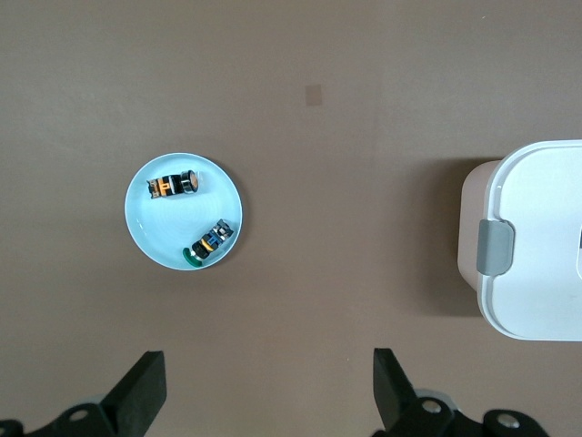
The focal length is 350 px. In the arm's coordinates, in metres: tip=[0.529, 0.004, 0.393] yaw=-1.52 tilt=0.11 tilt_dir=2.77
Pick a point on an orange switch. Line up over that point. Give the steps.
Orange switch: pixel (174, 185)
Going straight down, the gripper lands at: (298, 214)
Error right in the image ≈ -0.184 m
Error up in the image ≈ 0.052 m
Image right, in the arm's axes = (cos(yaw), sin(yaw)) = (cos(-1.52), sin(-1.52)) = (0.051, -0.999)
Image up, in the arm's axes = (-sin(yaw), cos(yaw)) = (0.999, 0.051)
Move = error right * image right + error up * image up = -0.184 * (0.051, -0.999) + 0.052 * (0.999, 0.051) = (0.043, 0.186) m
Target = tip + move = (0.529, 0.004) + (0.043, 0.186) = (0.572, 0.190) m
Distance to move = sqrt(0.043^2 + 0.186^2) = 0.191 m
Lined up already (within 0.02 m)? 0.191 >= 0.02, so no
